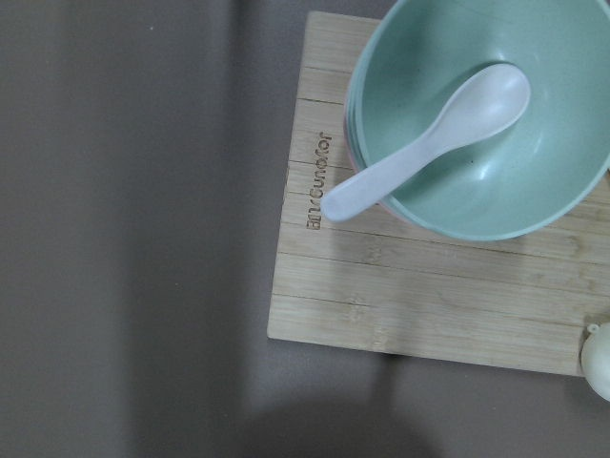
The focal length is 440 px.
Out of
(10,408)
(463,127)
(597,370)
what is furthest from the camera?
(10,408)

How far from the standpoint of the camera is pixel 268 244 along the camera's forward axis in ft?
1.100

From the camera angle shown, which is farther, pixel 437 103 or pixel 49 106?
pixel 49 106

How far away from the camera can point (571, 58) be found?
0.787 ft

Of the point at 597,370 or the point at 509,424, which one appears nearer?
the point at 597,370

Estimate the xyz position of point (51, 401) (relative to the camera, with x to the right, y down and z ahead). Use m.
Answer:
(-0.198, 0.135, 0.341)

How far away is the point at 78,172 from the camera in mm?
332

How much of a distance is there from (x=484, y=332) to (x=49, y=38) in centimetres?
39.3

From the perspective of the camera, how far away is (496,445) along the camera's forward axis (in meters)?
0.344

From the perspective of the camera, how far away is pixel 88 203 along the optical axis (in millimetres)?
333

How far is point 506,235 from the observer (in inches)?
9.10

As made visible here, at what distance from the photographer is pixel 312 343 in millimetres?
330

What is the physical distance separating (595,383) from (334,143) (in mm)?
255

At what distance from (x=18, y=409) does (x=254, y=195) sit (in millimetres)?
249

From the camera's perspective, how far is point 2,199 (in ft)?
1.092

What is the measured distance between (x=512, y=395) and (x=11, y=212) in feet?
1.342

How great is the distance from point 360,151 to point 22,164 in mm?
265

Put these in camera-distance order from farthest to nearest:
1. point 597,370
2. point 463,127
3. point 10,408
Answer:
1. point 10,408
2. point 597,370
3. point 463,127

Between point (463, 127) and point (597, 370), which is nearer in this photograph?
point (463, 127)

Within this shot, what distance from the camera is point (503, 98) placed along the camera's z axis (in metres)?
0.257

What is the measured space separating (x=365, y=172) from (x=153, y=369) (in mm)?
237

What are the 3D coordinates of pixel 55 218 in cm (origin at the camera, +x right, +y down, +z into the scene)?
(-19.0, -0.7, 33.4)

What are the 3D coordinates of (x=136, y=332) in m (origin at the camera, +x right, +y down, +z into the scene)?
(-0.130, 0.081, 0.339)
